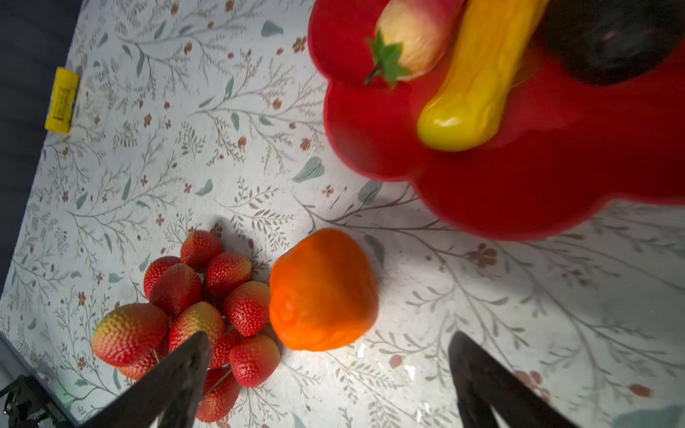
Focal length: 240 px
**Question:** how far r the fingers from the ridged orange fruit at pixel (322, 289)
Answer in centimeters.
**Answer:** About 4.0 cm from the ridged orange fruit at pixel (322, 289).

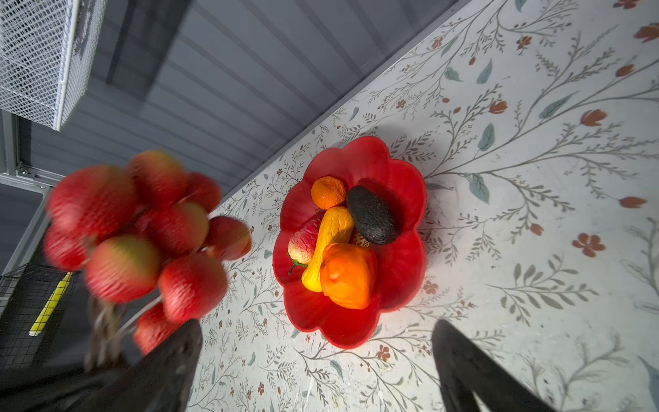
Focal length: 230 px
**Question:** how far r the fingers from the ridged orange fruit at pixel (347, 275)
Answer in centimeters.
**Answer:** About 16.3 cm from the ridged orange fruit at pixel (347, 275).

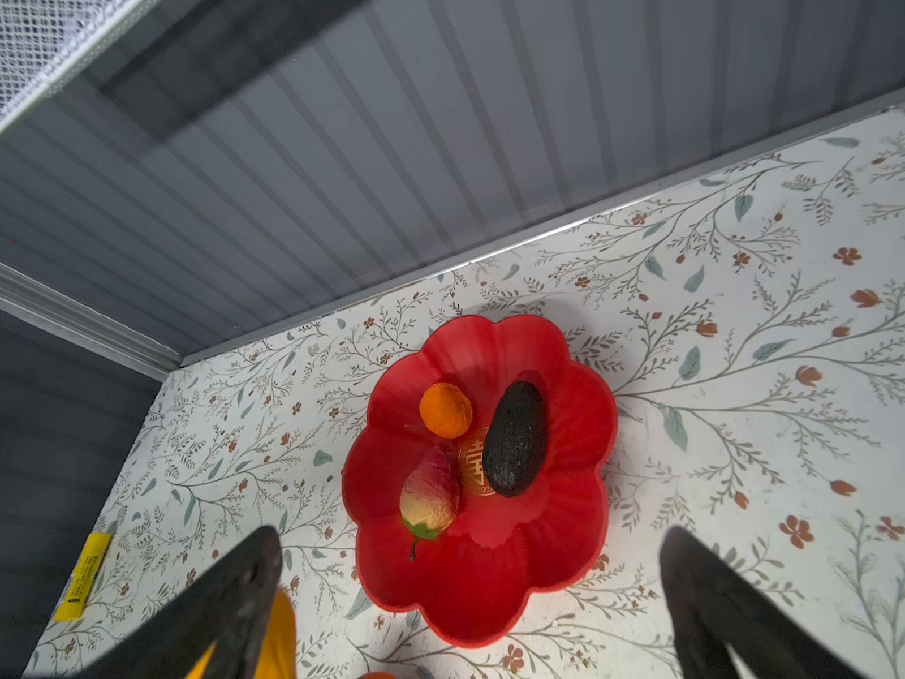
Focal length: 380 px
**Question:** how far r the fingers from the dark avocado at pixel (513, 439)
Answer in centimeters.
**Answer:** About 21.6 cm from the dark avocado at pixel (513, 439).

